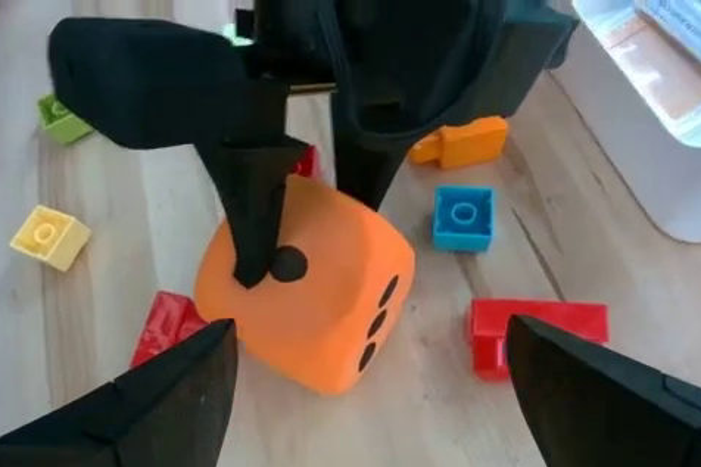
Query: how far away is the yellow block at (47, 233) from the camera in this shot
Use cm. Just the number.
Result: 30.6
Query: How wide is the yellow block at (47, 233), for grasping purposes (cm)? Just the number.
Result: 3.8
